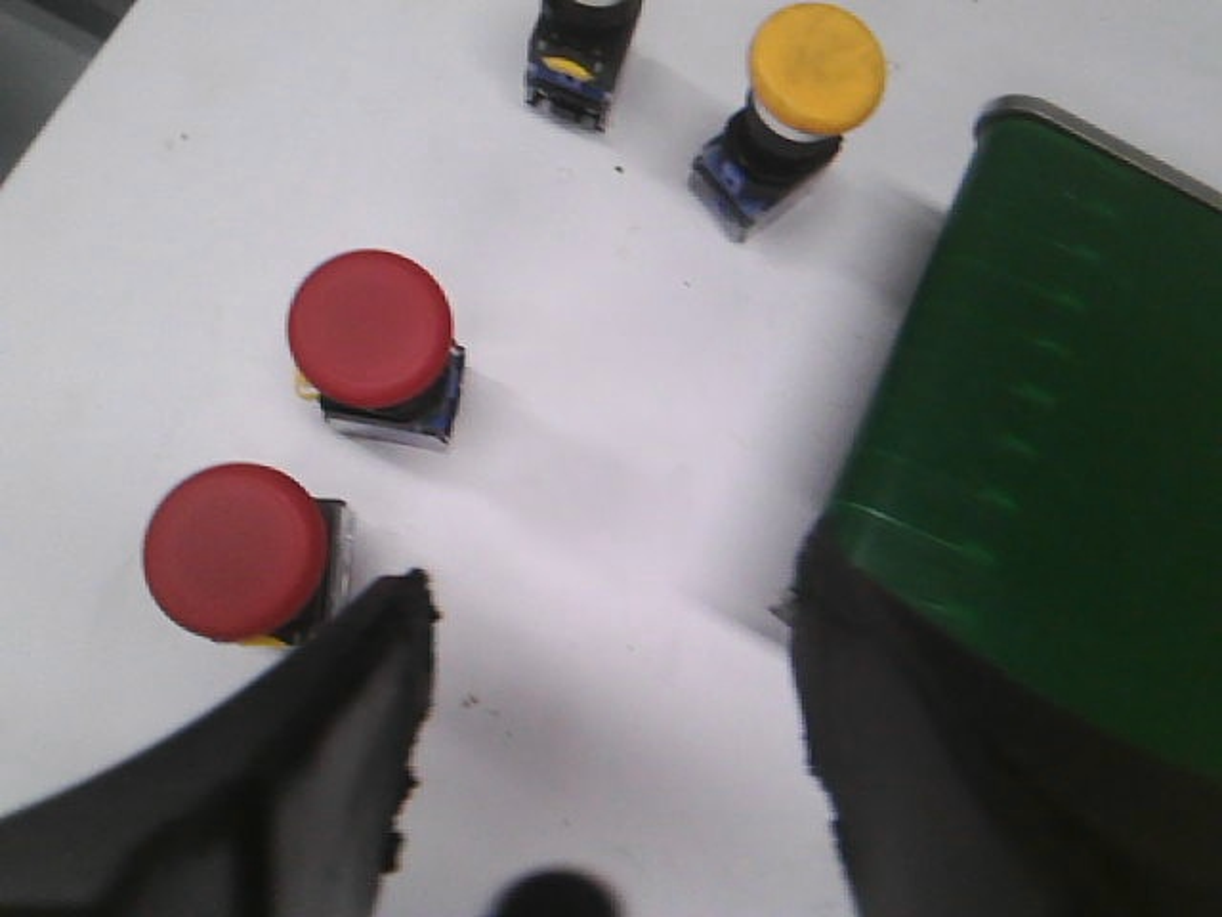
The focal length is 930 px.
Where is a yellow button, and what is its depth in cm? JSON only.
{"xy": [816, 58], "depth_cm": 25.5}
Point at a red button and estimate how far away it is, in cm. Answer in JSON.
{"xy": [371, 323], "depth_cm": 22.1}
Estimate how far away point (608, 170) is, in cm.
32.1
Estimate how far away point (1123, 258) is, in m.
0.26
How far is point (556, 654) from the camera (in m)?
0.28
